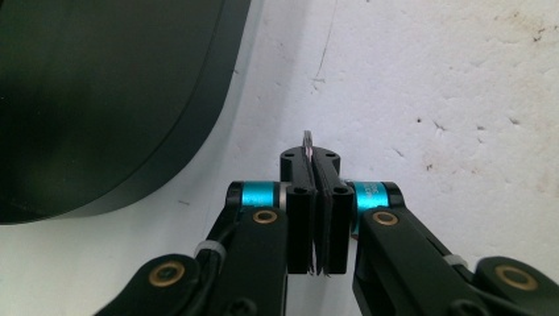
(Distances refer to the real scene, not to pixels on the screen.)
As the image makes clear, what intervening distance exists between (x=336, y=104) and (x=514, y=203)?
81 mm

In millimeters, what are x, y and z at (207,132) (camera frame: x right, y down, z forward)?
(-31, -11, 126)

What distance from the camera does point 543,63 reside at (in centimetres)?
12.1

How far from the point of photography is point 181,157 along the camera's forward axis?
0.389 feet

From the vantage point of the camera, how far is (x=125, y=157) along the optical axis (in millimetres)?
130

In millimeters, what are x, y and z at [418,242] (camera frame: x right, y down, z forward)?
(30, 18, 60)

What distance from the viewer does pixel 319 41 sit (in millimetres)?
132

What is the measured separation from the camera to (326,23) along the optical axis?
5.23 inches

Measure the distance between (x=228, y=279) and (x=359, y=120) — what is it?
0.093 m

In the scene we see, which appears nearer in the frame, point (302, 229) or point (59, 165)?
point (302, 229)

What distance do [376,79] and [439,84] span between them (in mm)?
27

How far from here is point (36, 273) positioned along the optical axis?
127 millimetres

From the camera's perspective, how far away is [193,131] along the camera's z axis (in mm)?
114

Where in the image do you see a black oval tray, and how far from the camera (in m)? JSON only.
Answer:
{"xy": [99, 99], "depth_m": 0.136}

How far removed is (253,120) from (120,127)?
63 millimetres

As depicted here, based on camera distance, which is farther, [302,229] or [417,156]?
[417,156]

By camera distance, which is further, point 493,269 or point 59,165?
point 59,165

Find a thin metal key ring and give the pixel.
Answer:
[306,141]

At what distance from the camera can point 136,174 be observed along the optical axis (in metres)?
0.101
